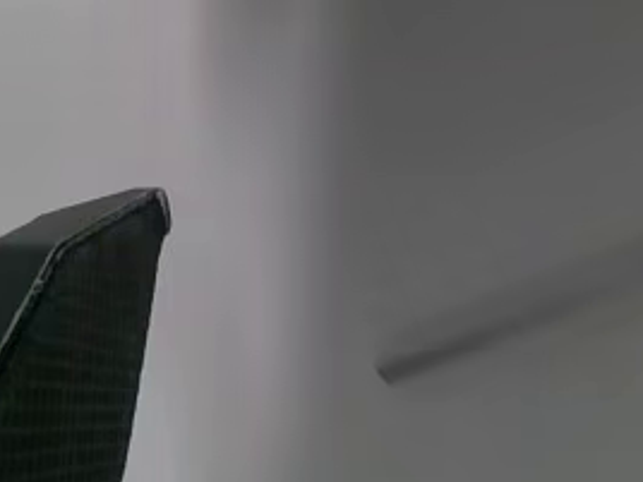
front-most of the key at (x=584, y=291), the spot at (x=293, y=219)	the key at (x=584, y=291)
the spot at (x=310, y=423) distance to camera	15.2 cm
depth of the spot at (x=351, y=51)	13.9 cm
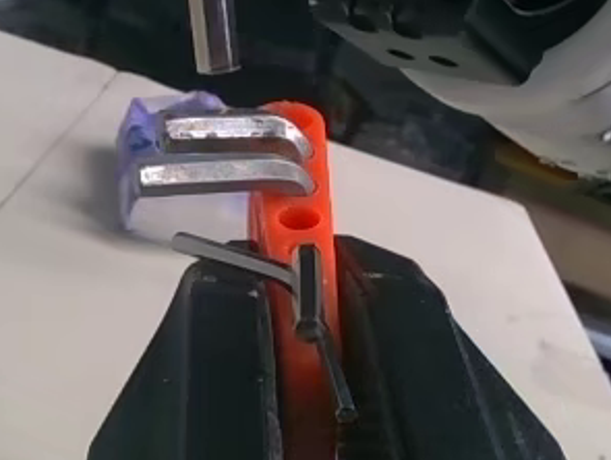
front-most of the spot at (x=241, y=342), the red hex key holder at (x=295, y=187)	the spot at (x=241, y=342)
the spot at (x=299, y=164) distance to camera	9.5 cm
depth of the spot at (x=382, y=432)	6.9 cm
